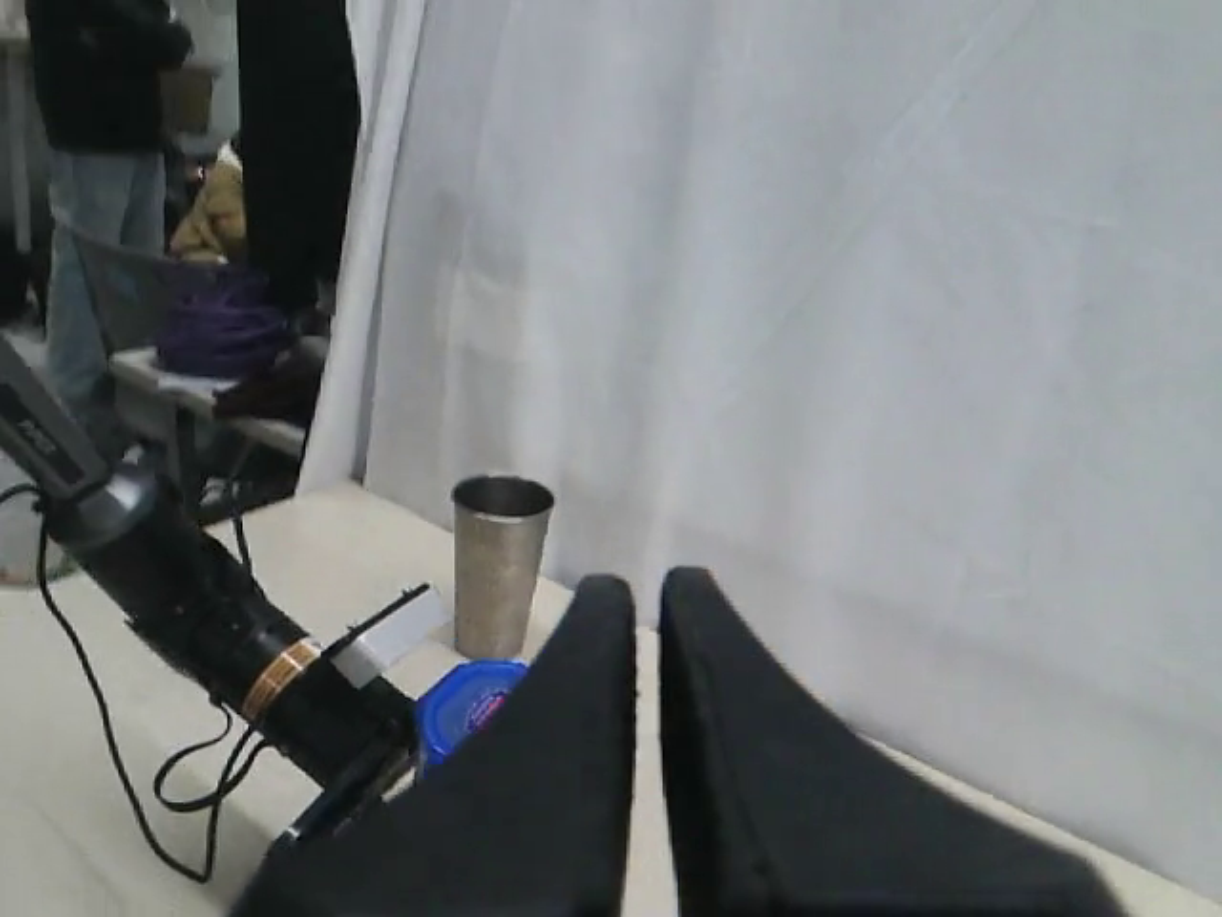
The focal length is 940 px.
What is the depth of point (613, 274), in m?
0.873
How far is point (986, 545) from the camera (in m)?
0.727
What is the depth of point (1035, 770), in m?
0.748
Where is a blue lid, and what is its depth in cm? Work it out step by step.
Pixel: (468, 696)
Edge pixels: (420, 739), (507, 662)
Span in pixels = sqrt((507 - 420)**2 + (739 - 662)**2) = 116 px
Physical span ~ 6.5 cm
Depth = focal length * physical span / span in pixels = 940 * 6.5 / 116 = 52.7 cm
